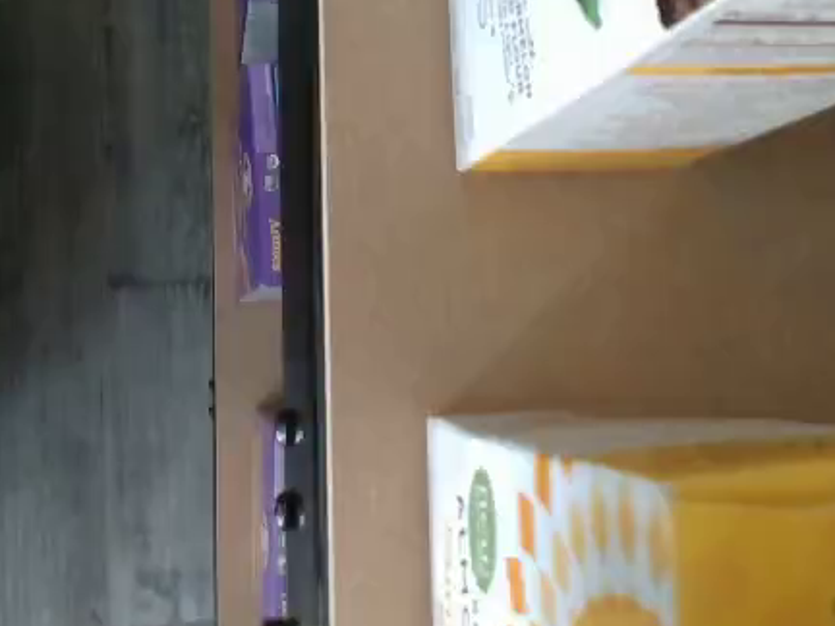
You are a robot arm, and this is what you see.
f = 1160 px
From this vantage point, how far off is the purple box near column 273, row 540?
Around 68.2cm.

